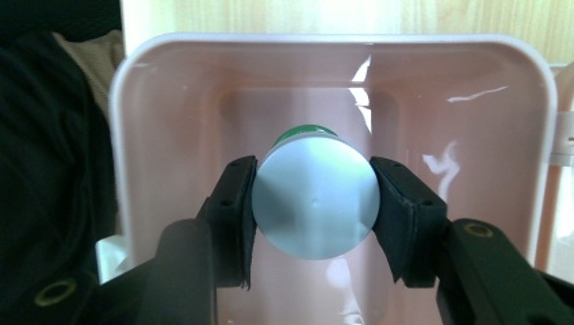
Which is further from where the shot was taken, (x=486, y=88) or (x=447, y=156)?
(x=447, y=156)

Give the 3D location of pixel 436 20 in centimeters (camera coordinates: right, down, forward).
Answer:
(11.1, -10.5, 21.7)

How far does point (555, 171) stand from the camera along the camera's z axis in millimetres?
111

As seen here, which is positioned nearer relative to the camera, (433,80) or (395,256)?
(395,256)

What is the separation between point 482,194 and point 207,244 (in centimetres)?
13.5

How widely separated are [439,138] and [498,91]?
5.8cm

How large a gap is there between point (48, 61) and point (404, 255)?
371 millimetres

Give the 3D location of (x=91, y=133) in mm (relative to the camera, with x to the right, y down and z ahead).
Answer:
(-195, -29, 292)

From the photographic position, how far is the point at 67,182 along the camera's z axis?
277 mm

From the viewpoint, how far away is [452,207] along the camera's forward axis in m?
0.165

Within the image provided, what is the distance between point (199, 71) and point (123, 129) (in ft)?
0.192

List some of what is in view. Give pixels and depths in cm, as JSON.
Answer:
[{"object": "white-capped bottle", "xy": [312, 203], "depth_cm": 8.7}]

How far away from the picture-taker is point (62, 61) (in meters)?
0.299

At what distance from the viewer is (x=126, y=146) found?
10.9 centimetres

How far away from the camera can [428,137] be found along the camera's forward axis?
19.8 centimetres

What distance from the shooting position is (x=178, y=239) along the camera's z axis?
6.5 cm

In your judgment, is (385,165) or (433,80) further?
(433,80)

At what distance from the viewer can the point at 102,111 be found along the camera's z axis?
1.001 feet
